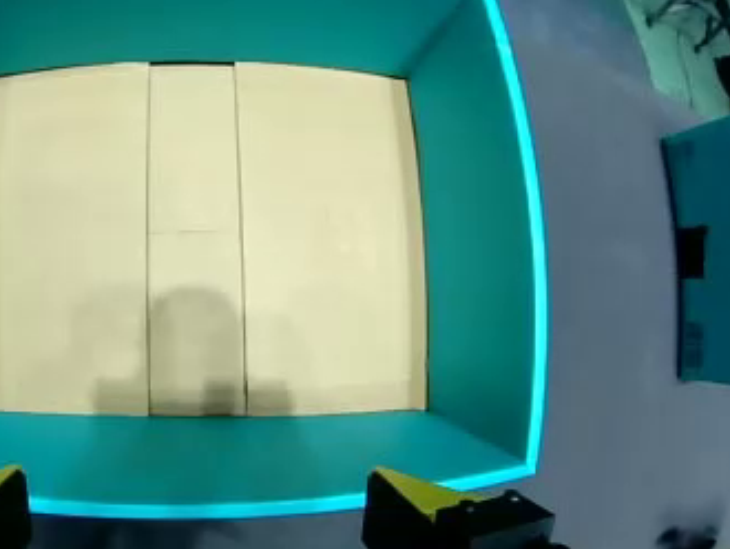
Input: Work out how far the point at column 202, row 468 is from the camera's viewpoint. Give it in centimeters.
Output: 21.8
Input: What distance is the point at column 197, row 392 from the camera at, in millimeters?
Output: 307
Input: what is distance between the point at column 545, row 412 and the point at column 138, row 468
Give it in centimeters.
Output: 36.6
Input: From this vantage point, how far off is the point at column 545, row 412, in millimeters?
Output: 421
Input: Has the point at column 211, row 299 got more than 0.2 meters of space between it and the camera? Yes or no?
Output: yes
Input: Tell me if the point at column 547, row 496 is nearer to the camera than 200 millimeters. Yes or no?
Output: no
